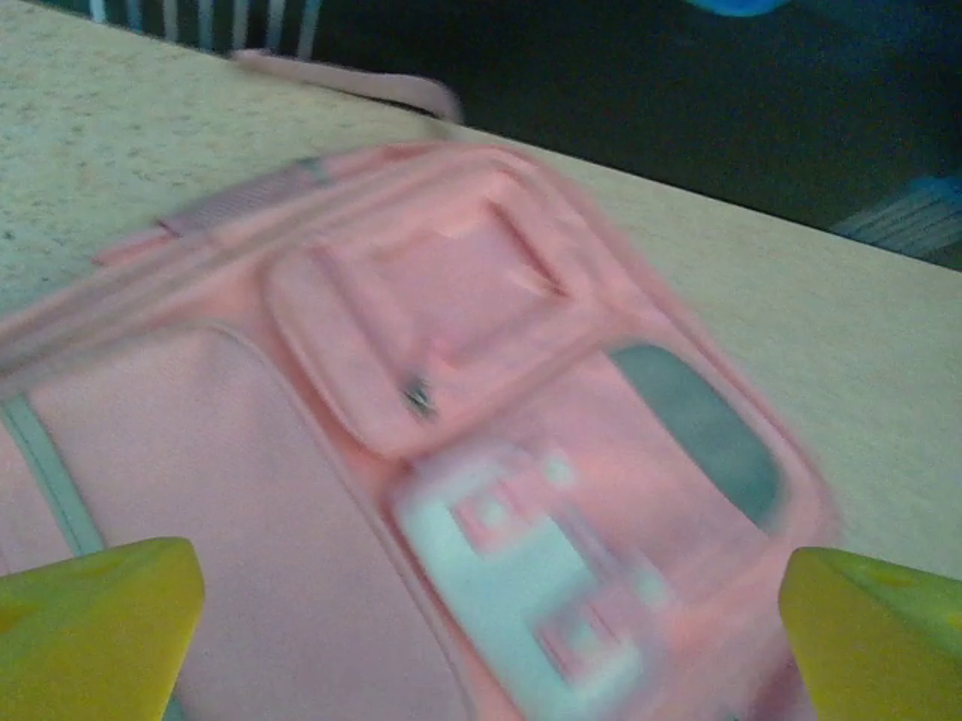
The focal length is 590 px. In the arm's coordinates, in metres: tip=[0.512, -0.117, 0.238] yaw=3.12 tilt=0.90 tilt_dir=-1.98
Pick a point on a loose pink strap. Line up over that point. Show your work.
Loose pink strap: at (361, 83)
Where the gripper would land: (318, 566)
Offset right in the image ≈ 0.008 m
Offset up in the image ≈ 0.291 m
Image right, in the arm's axes = (cos(yaw), sin(yaw)) = (cos(3.12), sin(3.12)) = (-1.000, 0.022)
Image up, in the arm's axes = (-sin(yaw), cos(yaw)) = (-0.022, -1.000)
Move = offset right × image right + offset up × image up = 0.008 × (-1.000, 0.022) + 0.291 × (-0.022, -1.000) = (-0.014, -0.291) m
New position = tip + move = (0.512, -0.117) + (-0.014, -0.291) = (0.498, -0.408) m
Distance to move = √((-0.014)² + (-0.291)²) = 0.291 m
Lined up to begin with (within 0.02 m)? 0.291 ≥ 0.02, so no
